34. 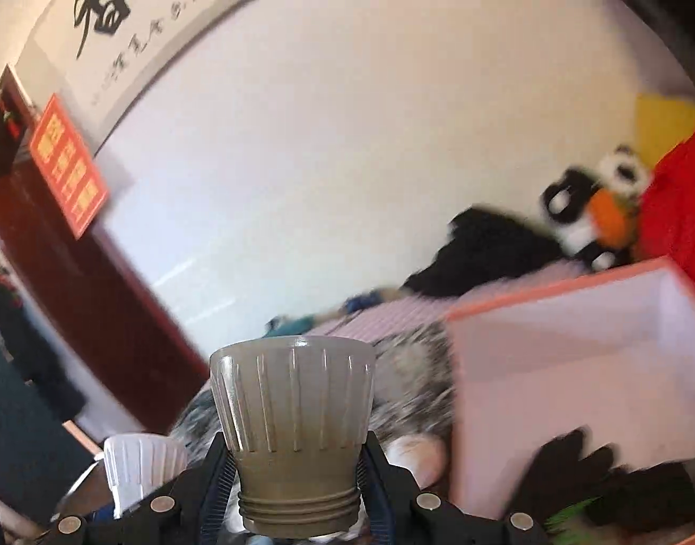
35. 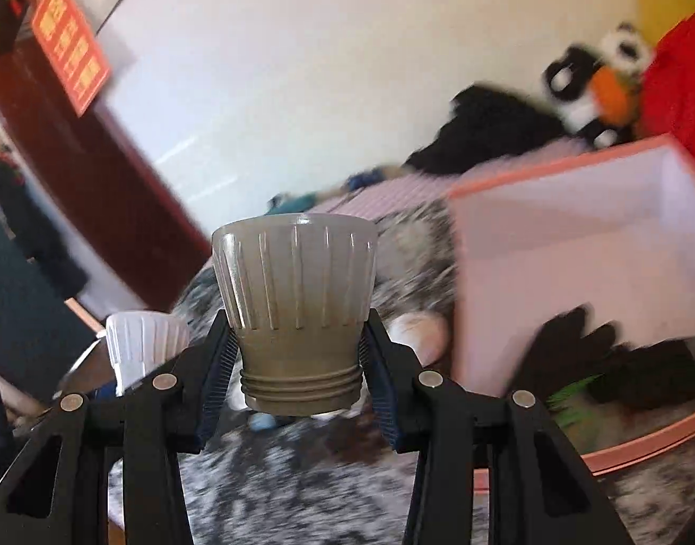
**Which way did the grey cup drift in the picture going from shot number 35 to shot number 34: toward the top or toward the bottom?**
toward the bottom

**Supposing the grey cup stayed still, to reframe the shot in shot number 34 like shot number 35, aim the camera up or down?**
down

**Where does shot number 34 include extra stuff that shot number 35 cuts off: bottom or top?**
top

